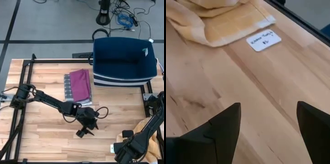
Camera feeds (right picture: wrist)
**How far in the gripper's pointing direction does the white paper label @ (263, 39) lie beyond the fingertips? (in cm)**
16.3

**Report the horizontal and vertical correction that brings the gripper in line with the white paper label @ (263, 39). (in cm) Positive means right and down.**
+0.0, -4.0

